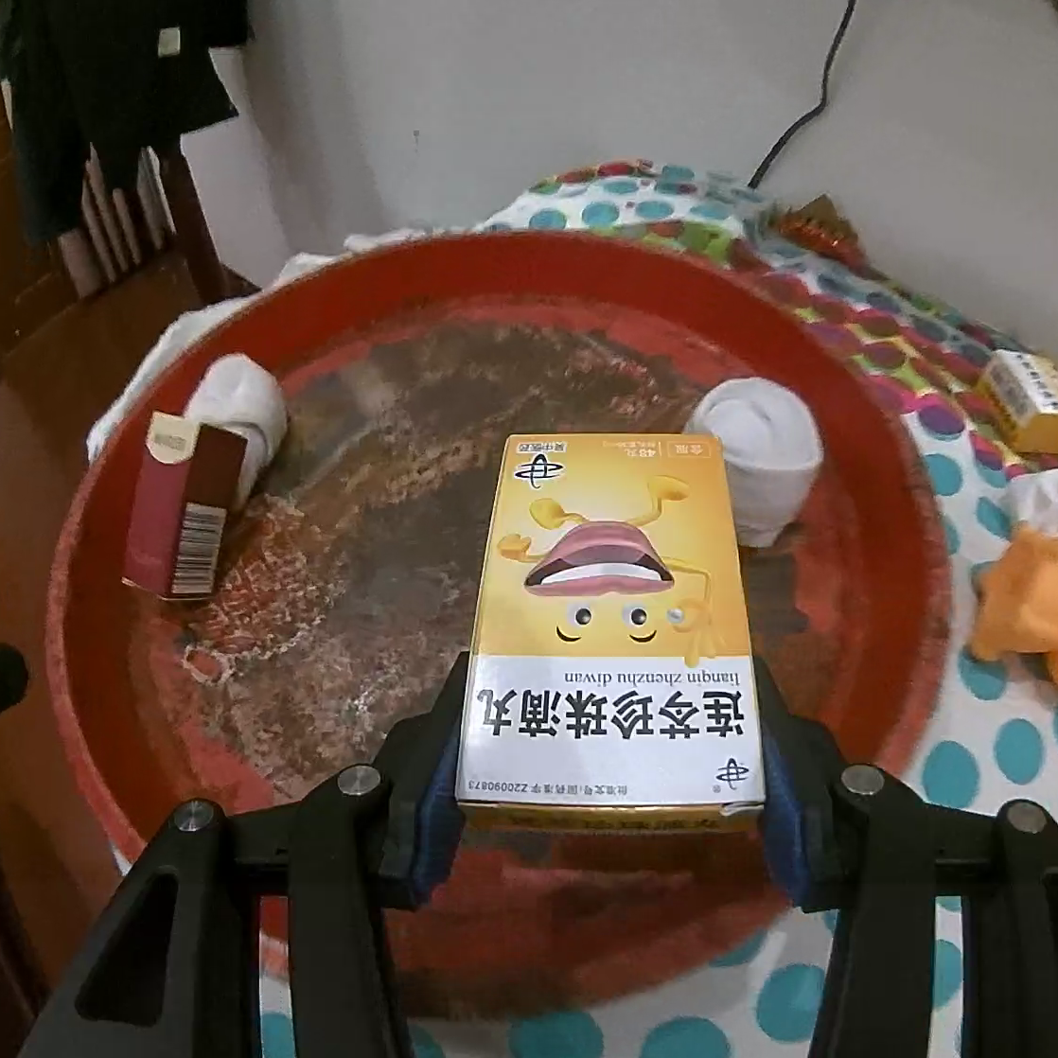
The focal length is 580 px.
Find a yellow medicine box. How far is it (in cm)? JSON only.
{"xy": [613, 616], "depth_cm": 10.5}
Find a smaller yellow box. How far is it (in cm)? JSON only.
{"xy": [1053, 403], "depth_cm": 23.1}
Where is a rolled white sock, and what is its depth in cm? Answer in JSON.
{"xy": [244, 398], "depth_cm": 19.9}
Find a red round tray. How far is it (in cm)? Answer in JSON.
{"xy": [878, 484], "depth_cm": 20.0}
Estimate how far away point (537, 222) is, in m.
0.344
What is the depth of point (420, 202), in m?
0.642
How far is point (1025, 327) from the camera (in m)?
0.308
